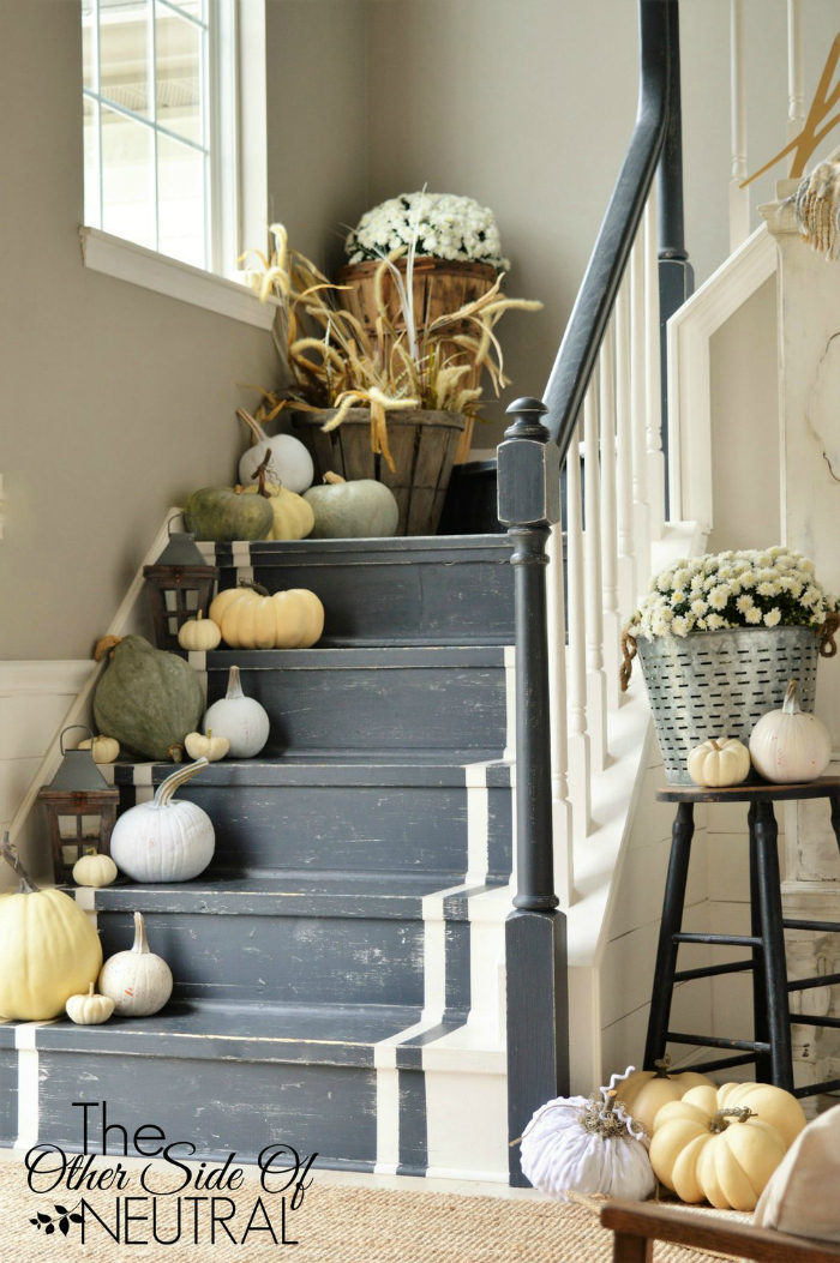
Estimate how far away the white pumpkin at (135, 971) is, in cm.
263.3
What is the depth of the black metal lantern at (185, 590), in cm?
344.9
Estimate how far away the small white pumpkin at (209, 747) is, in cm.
310.4
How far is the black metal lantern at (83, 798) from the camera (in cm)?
294.5
